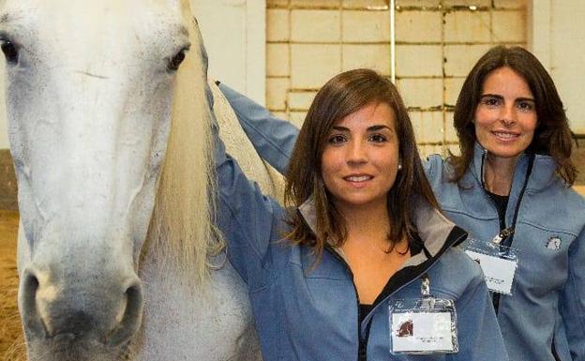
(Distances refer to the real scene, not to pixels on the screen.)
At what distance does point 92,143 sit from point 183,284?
16.7 inches

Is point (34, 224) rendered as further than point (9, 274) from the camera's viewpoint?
No

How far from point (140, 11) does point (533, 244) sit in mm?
1165

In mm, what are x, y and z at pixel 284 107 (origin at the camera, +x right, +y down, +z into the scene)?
(-63, -580, 6129)

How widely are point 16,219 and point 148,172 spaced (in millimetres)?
4361

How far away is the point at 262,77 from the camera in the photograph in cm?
602

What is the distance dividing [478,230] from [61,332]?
1174mm

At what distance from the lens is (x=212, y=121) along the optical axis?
1443mm

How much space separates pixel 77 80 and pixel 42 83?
6cm

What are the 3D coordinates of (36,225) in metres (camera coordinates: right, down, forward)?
(-0.38, 0.07, 1.14)

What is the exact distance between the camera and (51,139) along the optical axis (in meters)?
1.10

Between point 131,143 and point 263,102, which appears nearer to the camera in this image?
point 131,143

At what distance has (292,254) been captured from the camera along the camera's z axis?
149 centimetres

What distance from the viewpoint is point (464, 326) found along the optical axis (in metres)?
1.49

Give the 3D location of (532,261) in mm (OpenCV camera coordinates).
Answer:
(589, 197, 1891)

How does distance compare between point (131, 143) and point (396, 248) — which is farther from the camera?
point (396, 248)

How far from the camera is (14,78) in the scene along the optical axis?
1162 millimetres

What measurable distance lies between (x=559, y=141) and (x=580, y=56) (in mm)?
4678

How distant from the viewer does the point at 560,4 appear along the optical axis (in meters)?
6.29

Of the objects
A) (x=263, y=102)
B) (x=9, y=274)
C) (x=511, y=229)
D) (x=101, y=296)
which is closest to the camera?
(x=101, y=296)

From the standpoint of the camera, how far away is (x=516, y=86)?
1.96 metres

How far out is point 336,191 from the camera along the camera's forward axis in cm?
153

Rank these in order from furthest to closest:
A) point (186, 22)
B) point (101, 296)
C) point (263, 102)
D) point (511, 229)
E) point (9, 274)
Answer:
point (263, 102)
point (9, 274)
point (511, 229)
point (186, 22)
point (101, 296)
